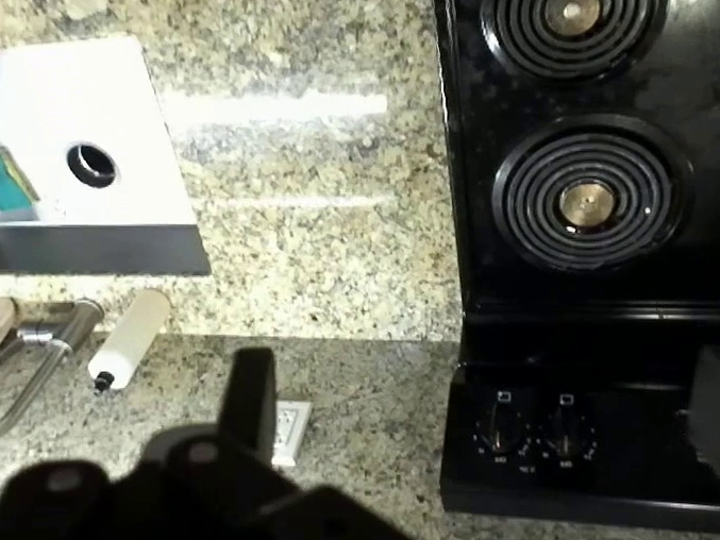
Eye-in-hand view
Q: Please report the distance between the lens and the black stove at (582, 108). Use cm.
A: 90.8 centimetres
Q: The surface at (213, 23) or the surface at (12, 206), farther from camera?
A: the surface at (12, 206)
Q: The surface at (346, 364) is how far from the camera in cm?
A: 128.1 centimetres
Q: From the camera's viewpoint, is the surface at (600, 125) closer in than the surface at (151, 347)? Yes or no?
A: yes
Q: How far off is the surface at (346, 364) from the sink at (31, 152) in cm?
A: 63.0 centimetres
